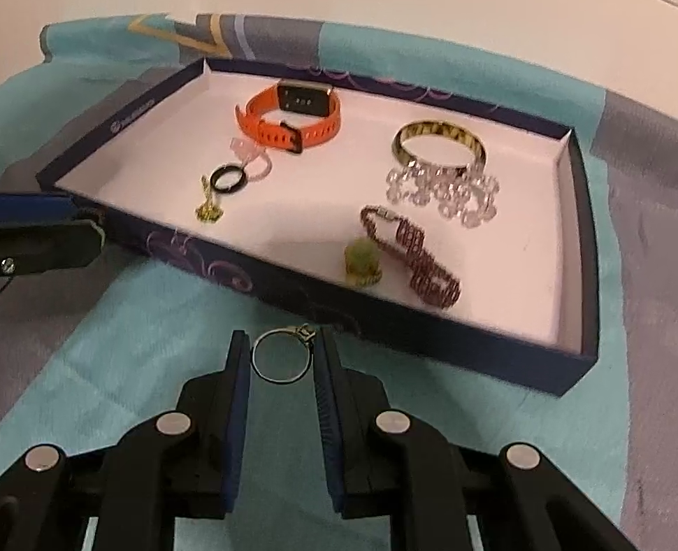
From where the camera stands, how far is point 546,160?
272 mm

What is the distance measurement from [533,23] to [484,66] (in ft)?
0.194

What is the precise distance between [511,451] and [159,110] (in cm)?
31.3

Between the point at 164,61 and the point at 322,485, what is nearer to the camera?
the point at 322,485

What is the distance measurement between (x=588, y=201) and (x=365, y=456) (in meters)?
0.195

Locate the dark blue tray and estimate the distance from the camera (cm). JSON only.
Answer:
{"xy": [415, 320], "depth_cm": 15.9}

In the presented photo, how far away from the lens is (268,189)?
0.242 metres

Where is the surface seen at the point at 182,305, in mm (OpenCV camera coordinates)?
(-72, 15, 188)

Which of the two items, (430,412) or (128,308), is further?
(128,308)

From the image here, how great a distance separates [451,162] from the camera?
0.265 meters

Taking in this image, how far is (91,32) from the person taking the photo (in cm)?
40.8

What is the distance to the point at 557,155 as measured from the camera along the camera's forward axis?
10.57 inches

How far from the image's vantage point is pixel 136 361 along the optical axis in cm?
16.7

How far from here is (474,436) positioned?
15.3 cm

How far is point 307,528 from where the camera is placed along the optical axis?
0.423 feet

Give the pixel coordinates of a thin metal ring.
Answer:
(303, 332)

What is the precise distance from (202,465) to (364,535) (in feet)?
0.276

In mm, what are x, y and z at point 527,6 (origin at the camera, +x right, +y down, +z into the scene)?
(161, -208, 272)

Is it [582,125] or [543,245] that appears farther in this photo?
[582,125]
